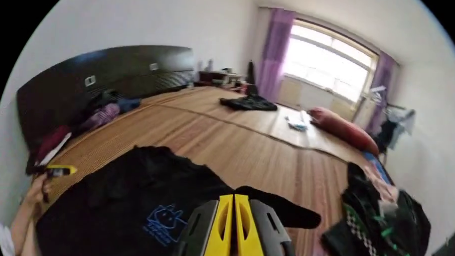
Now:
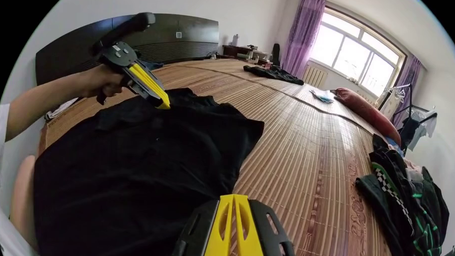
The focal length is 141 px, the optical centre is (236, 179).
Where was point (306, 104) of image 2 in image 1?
[281, 141]
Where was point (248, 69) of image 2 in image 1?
[224, 102]
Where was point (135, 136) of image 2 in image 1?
[128, 216]
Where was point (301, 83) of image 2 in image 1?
[276, 108]
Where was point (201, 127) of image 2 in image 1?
[184, 203]
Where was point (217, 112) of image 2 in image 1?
[196, 179]
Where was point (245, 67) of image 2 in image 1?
[221, 100]
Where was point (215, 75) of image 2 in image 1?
[192, 118]
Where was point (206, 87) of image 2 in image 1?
[184, 138]
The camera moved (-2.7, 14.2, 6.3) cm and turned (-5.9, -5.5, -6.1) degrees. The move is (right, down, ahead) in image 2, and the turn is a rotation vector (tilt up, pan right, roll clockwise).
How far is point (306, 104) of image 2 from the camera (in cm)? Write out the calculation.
Same point in image 1: (281, 141)
Lens distortion: too large to triangulate
Depth by eye ≈ 64.5 cm
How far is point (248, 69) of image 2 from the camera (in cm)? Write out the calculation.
Same point in image 1: (224, 102)
Lens distortion: too large to triangulate
Depth by eye ≈ 94.8 cm
